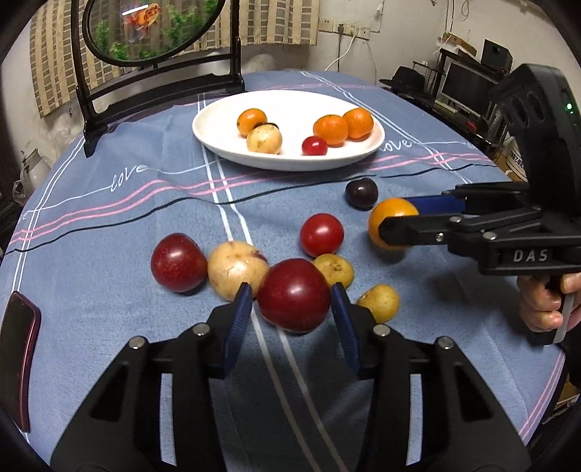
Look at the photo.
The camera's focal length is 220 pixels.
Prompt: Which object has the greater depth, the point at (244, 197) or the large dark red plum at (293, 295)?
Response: The point at (244, 197)

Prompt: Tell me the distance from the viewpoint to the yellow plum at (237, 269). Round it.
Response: Approx. 13 centimeters

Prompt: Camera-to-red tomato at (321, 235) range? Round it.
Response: Approx. 15 centimeters

